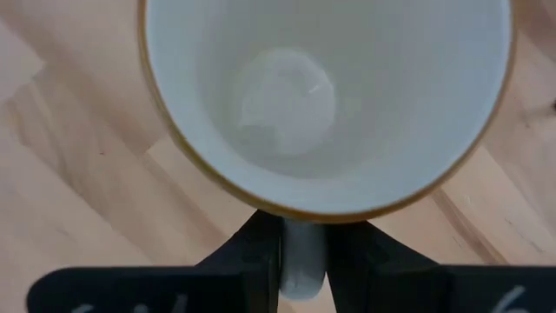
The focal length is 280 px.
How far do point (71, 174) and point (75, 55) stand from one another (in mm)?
76

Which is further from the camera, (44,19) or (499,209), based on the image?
(499,209)

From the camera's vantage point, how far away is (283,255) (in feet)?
0.28

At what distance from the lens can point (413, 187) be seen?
73mm

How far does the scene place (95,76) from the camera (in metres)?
0.18

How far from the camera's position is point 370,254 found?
6.4 cm

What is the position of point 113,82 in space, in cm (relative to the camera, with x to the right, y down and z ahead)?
(-10.4, -4.9, 18.0)

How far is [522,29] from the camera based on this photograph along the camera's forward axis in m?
0.20

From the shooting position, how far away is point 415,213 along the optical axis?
0.21m

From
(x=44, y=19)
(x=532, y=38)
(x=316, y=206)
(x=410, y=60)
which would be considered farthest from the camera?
(x=532, y=38)

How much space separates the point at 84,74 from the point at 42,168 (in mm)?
66

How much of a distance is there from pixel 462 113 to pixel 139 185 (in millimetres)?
182

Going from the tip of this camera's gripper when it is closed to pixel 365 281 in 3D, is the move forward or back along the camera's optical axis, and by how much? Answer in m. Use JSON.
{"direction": "back", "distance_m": 0.044}

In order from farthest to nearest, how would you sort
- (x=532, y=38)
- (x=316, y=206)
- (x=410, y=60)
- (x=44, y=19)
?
(x=532, y=38)
(x=44, y=19)
(x=410, y=60)
(x=316, y=206)

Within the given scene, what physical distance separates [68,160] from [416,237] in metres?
0.25

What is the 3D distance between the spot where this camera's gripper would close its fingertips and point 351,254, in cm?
3.8

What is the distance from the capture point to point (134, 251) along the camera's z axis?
191mm

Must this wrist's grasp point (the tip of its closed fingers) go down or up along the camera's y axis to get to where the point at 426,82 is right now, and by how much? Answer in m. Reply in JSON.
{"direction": "up", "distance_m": 0.043}

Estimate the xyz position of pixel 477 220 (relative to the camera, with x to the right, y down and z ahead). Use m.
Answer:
(0.153, 0.047, 0.214)

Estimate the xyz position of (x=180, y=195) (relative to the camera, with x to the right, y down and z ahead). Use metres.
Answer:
(-0.064, 0.025, 0.191)

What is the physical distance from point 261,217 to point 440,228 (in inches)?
7.18

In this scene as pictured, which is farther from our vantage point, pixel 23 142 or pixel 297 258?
pixel 23 142

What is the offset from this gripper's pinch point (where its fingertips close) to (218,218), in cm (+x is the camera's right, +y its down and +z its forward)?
(-5.0, 2.3, 8.5)

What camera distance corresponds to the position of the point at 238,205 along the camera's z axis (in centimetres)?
19.5

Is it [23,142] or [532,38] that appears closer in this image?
[23,142]

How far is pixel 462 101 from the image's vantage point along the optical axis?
0.08 meters
